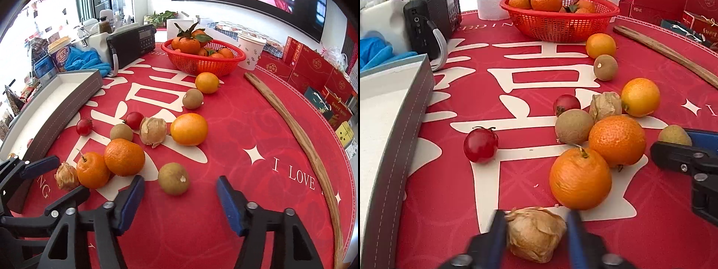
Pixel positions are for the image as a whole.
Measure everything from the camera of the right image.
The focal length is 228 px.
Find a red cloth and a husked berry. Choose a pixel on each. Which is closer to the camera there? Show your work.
Red cloth: at (452, 203), depth ≈ 13.6 cm
Husked berry: at (536, 234), depth ≈ 10.0 cm
Depths: 10.0 < 13.6
Closer: husked berry
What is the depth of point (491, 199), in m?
0.139
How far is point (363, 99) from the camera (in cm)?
19.9
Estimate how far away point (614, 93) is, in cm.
16.7
